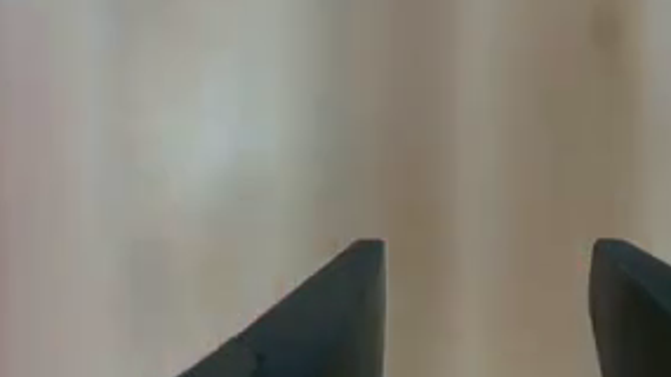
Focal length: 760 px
Point 90,81 lies at roughly 0.19 m from the camera.
distance from point 78,328 to point 60,175 is roughly 0.04 m
Taking depth into account, point 399,36 and point 90,81 are 0.08 m apart.
Seen from the camera, point 78,328 lies at a depth of 0.20 m.
The image puts point 648,88 at a depth of 0.18 m.
The image puts point 399,36 at a depth of 0.19 m.
